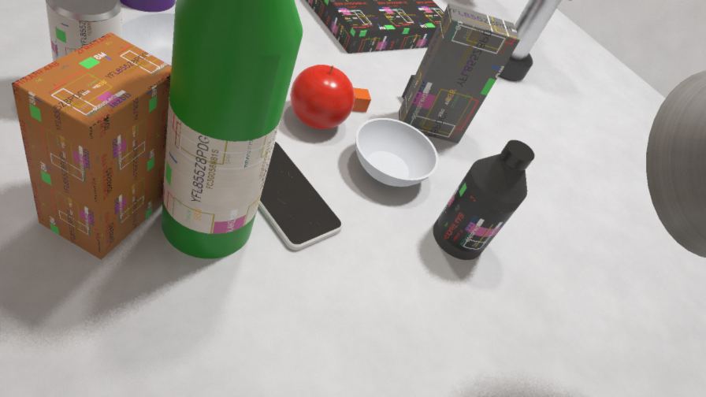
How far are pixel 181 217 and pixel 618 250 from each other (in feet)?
1.806

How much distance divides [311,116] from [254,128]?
247 mm

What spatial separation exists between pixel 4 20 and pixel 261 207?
400 millimetres

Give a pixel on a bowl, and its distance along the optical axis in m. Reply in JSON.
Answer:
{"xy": [395, 152], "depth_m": 0.689}

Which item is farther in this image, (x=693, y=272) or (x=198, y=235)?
(x=693, y=272)

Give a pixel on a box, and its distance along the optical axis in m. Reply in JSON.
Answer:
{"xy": [96, 140], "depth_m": 0.377}

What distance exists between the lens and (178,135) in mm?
412

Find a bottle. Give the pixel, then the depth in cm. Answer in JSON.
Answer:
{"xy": [484, 202], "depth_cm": 54.4}

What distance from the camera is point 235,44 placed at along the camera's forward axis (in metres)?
0.343

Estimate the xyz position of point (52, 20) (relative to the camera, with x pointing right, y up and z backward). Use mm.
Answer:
(-285, 168, -508)

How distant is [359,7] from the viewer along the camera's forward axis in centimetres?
84.4

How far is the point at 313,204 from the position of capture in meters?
0.585

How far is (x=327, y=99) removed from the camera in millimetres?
630

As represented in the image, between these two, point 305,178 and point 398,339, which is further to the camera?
point 305,178

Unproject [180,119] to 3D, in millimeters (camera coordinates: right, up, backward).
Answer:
(-129, 59, -400)

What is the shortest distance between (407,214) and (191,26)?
0.355m

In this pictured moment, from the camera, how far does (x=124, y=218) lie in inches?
18.81

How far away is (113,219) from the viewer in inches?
18.10

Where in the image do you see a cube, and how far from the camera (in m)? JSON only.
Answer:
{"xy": [361, 100], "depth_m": 0.718}

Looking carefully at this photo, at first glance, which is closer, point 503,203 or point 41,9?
point 503,203

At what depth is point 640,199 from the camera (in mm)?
795
